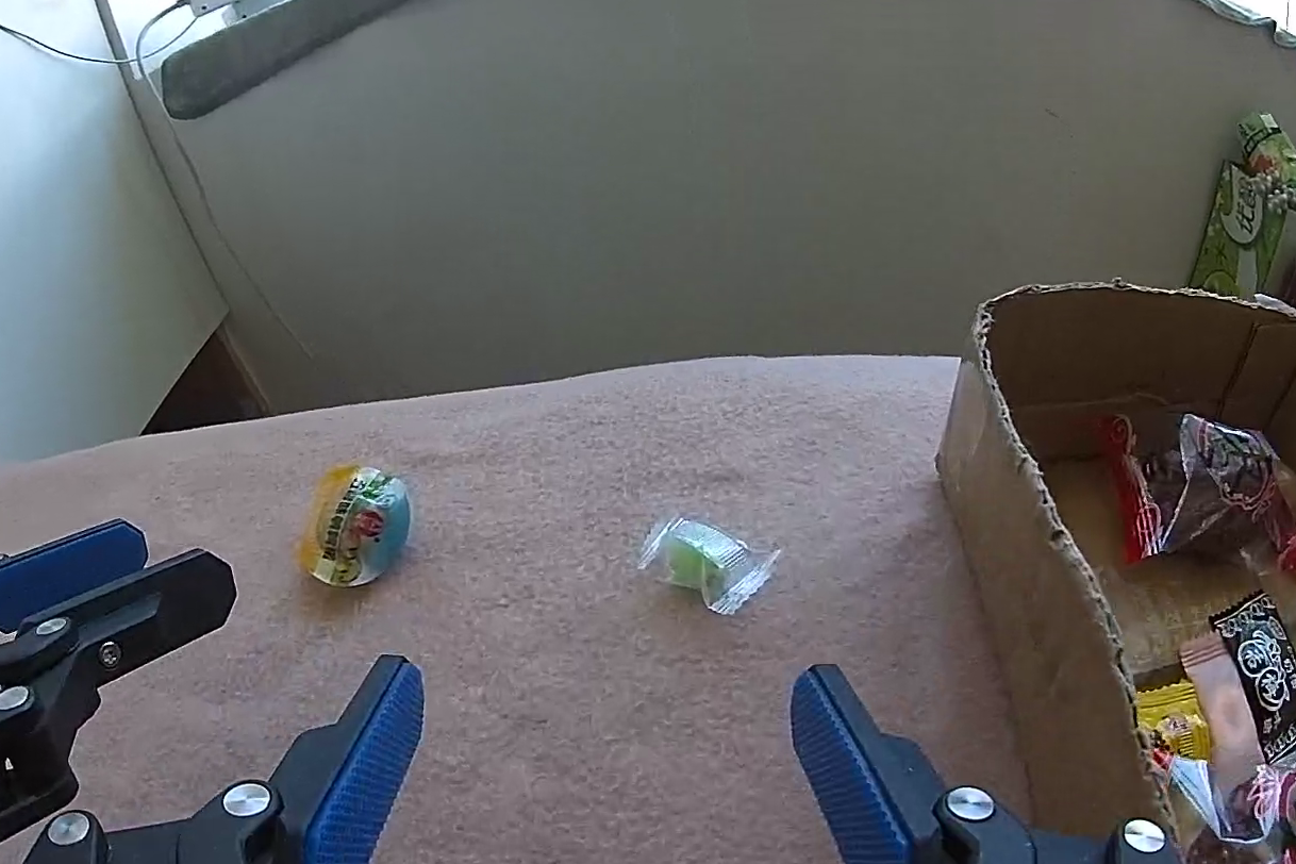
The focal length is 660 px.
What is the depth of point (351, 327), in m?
0.69
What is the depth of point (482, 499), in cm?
21.3
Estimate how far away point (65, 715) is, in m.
0.08
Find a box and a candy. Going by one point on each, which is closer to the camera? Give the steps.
Box: at (1011, 511), depth ≈ 11.6 cm
Candy: at (705, 560), depth ≈ 16.4 cm
Depths: 11.6 < 16.4
Closer: box
